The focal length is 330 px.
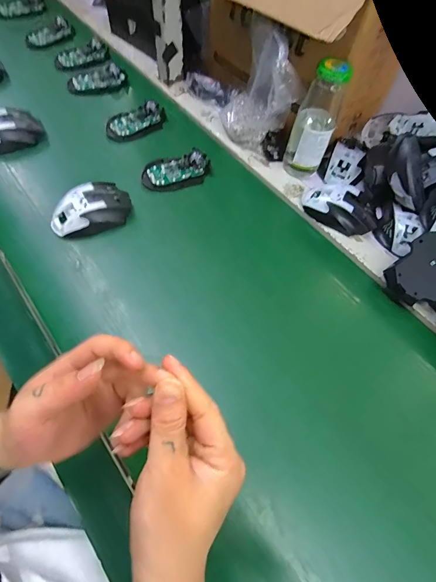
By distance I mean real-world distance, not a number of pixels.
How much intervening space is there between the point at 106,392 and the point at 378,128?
620 mm

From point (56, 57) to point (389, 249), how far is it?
774mm

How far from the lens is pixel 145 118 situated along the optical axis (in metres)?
0.611

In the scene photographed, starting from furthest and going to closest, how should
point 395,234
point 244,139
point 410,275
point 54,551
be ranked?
point 244,139
point 395,234
point 410,275
point 54,551

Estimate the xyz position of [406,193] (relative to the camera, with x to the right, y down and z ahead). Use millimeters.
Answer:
(267, -137, 467)

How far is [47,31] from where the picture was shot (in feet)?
2.427

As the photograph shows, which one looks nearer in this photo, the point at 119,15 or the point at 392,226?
the point at 392,226

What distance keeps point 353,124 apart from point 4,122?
59.9 centimetres

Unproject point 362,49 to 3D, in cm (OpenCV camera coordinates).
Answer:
(19.9, -33.2, 45.5)

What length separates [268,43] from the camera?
0.474 metres

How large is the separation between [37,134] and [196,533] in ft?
2.047

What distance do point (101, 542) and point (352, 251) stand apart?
46.2 cm

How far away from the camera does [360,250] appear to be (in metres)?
0.497

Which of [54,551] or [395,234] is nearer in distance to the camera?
[54,551]

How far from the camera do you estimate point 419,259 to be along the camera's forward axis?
44.4 cm

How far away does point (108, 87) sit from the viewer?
67.0 centimetres

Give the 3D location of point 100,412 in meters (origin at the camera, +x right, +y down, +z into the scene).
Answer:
(-0.095, 0.098, 0.266)

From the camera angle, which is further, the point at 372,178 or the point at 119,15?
the point at 119,15

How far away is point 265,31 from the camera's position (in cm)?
48.2

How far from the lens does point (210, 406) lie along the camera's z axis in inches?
8.45

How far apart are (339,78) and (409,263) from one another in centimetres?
26.5

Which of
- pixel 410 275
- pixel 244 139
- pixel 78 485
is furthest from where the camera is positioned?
pixel 244 139

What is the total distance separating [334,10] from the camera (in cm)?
40.1
